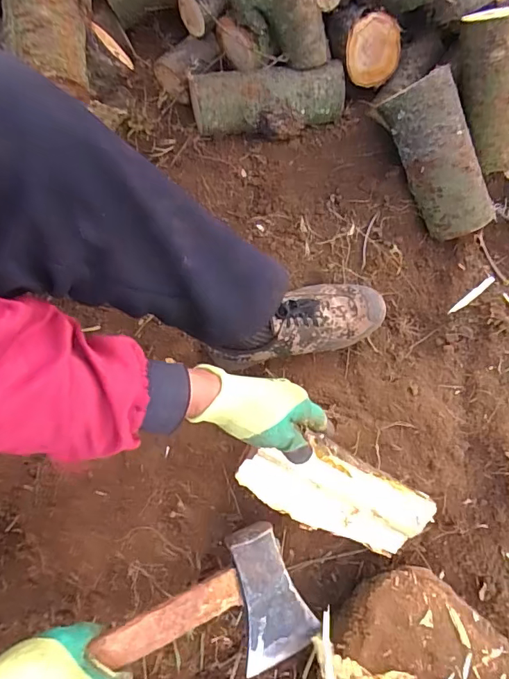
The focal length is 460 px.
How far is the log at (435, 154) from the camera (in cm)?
75.2
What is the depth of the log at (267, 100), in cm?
77.8
